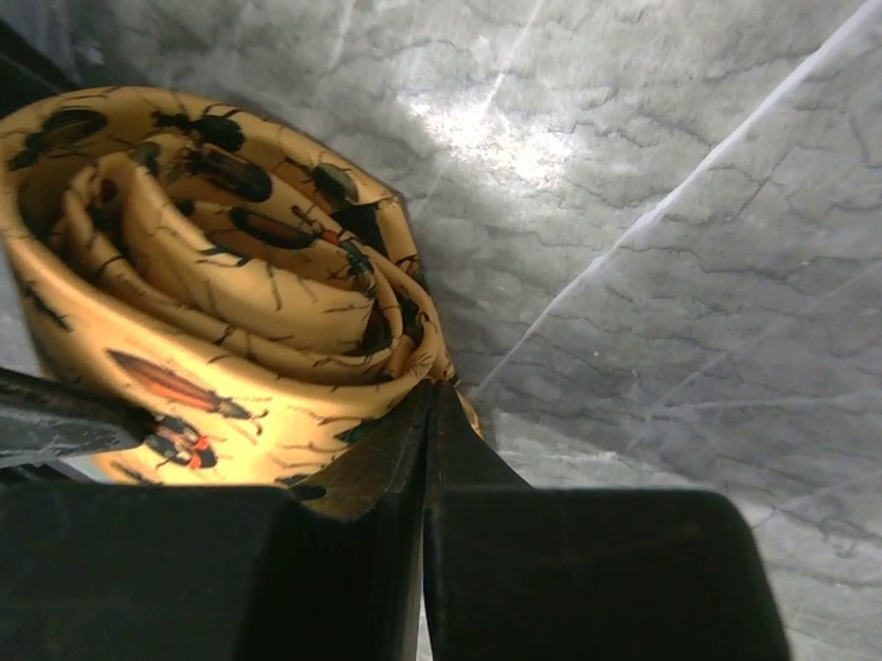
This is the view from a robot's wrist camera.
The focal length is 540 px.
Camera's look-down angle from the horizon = 48 degrees
